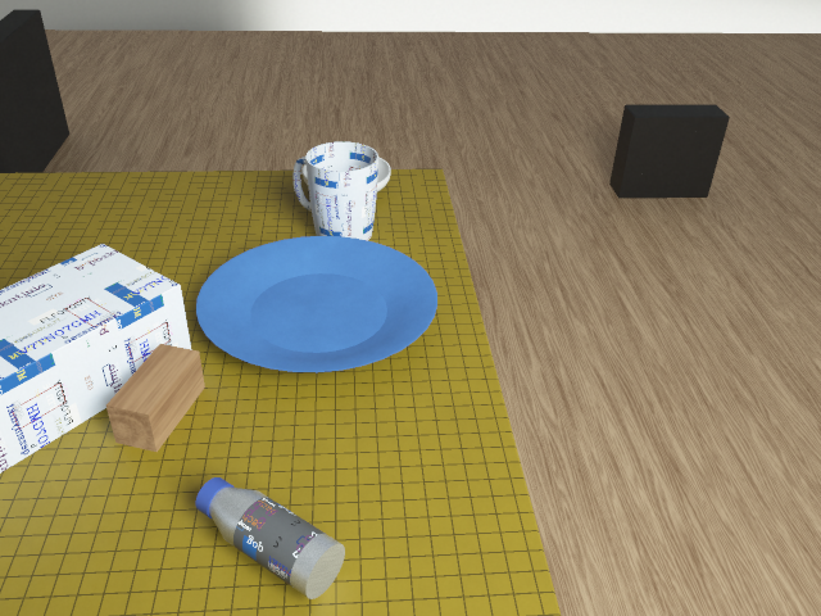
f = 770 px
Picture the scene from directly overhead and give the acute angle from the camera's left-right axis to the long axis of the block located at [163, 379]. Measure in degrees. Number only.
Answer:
75
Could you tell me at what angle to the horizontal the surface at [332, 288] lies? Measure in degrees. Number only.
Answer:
0
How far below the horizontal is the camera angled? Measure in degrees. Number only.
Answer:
35
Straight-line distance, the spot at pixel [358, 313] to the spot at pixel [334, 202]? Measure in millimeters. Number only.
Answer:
161
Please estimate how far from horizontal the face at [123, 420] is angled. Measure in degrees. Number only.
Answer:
90
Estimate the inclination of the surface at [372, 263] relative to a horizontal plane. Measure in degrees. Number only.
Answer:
22
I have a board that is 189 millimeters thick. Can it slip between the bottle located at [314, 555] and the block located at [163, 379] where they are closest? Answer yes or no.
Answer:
No
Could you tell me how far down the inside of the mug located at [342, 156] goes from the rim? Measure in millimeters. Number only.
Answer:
102
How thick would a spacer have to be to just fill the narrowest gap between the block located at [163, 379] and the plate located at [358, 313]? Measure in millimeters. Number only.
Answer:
32
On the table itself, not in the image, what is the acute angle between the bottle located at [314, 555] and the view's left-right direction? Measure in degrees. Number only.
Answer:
35
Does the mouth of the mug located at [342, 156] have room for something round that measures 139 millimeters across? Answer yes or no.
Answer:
No
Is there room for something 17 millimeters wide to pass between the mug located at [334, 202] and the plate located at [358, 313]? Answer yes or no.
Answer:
No
